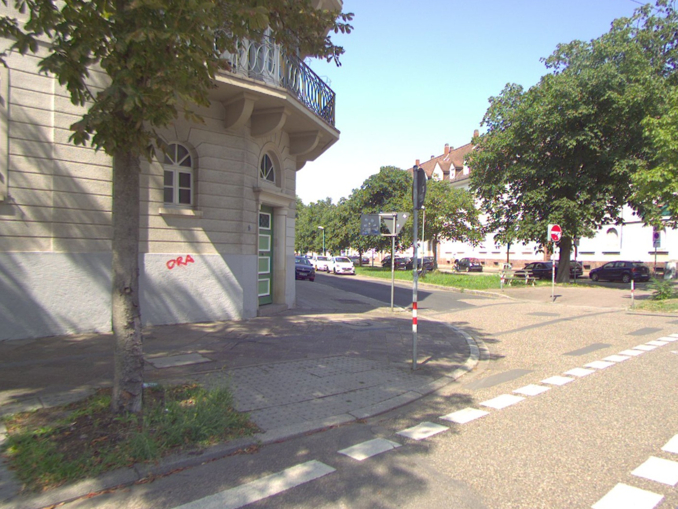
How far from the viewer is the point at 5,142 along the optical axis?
6908 millimetres

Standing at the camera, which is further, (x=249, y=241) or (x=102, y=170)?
(x=249, y=241)

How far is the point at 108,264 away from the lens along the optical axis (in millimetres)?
7900

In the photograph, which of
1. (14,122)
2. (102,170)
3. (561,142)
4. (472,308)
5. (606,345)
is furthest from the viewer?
(561,142)

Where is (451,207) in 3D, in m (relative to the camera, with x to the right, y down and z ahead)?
(7.75, -3.13, 33.63)

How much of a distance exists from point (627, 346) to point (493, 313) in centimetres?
514

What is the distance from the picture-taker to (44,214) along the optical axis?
7.29 meters

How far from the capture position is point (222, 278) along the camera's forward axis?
9.62 metres

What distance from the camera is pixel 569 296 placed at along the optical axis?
19403 mm

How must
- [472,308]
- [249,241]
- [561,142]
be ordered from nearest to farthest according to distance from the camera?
[249,241] < [472,308] < [561,142]

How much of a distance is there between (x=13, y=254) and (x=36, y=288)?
59cm

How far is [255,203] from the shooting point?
10378mm

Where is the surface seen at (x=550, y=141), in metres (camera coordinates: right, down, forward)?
(10.41, -5.36, 24.33)

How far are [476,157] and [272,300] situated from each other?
63.3 feet

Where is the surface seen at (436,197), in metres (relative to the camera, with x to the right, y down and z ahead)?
(6.58, -3.69, 33.09)

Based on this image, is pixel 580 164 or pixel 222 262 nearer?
pixel 222 262

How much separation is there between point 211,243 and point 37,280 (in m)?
3.16

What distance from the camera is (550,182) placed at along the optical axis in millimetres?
24605

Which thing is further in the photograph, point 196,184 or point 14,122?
point 196,184

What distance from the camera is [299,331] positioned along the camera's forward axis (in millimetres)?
9137

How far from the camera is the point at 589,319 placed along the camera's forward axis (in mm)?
12287

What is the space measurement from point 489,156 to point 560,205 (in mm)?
4560

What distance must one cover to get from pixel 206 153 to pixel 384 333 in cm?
490
